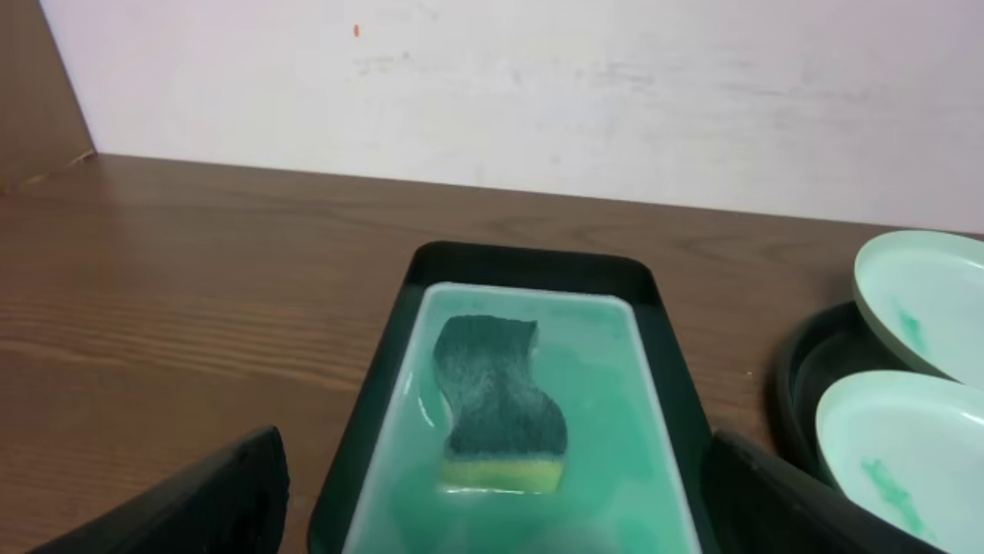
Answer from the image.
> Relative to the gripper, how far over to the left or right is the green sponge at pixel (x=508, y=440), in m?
Roughly 0.007 m to the right.
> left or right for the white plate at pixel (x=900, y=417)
Confirmed: right.
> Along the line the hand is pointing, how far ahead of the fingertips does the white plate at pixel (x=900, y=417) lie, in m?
0.177 m ahead.
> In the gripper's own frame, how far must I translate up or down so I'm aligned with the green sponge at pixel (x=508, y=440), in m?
You'd move 0.140 m down.
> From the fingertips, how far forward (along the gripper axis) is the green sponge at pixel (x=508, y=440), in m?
Around 0.148 m to go.
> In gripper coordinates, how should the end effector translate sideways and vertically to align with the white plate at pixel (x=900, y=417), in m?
You'd move 0.262 m to the right and 0.150 m down.
